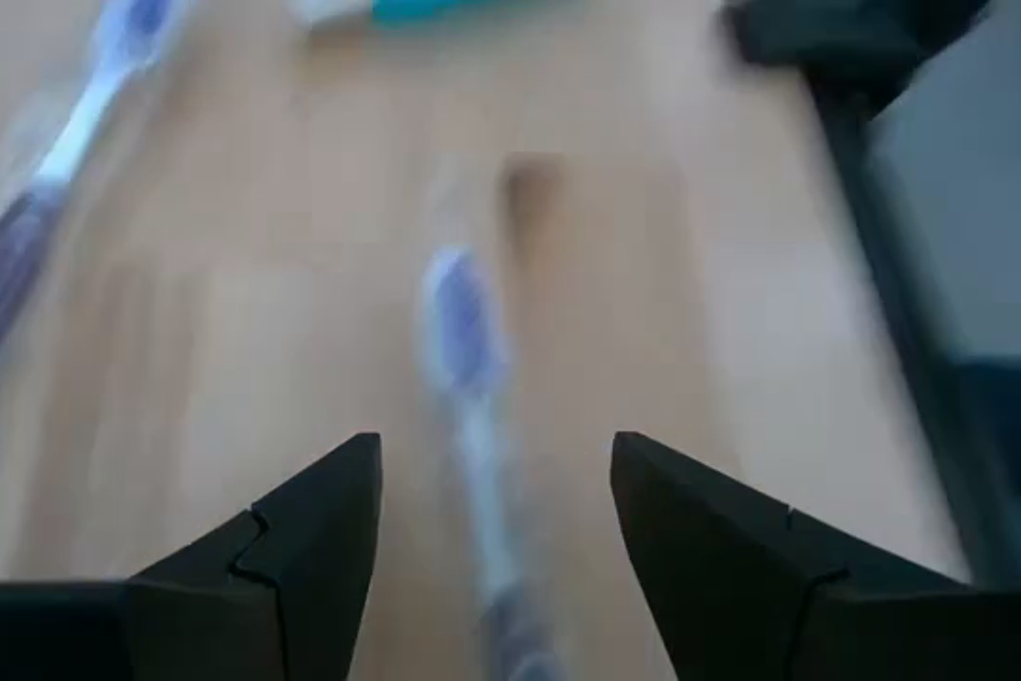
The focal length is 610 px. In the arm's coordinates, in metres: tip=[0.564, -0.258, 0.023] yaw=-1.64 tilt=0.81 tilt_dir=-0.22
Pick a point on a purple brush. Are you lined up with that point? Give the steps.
Purple brush: at (479, 454)
Spot straight below the gripper: (479, 470)
Gap right in the picture ≈ 0.000 m
Gap up in the picture ≈ 0.003 m
Picture right, in the arm's axes = (cos(yaw), sin(yaw)) = (cos(-1.64), sin(-1.64)) = (-0.069, -0.998)
Picture up, in the arm's axes = (-sin(yaw), cos(yaw)) = (0.998, -0.069)
Move = gap right × picture right + gap up × picture up = 0.000 × (-0.069, -0.998) + 0.003 × (0.998, -0.069) = (0.003, 0.000) m
New position = tip + move = (0.564, -0.258) + (0.003, 0.000) = (0.567, -0.258) m
Distance to move = √(0.003² + 0.000²) = 0.003 m
Lined up (within 0.02 m)? 0.003 < 0.02, so yes
